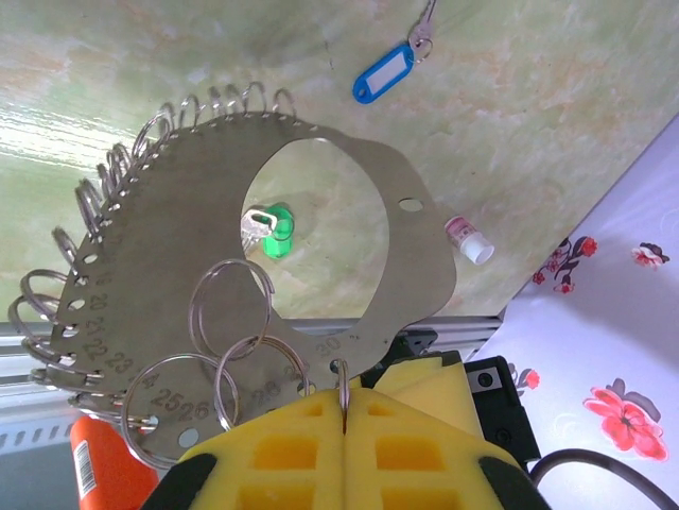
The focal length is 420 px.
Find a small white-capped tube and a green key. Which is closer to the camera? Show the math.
Small white-capped tube: at (469, 242), depth ≈ 42.0 cm
Green key: at (279, 230), depth ≈ 31.1 cm
Compare the depths: 31.1 < 42.0
Answer: green key
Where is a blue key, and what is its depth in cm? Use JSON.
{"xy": [382, 72], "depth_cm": 27.4}
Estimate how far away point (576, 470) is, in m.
0.650
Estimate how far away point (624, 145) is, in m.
0.551
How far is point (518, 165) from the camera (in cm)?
44.2
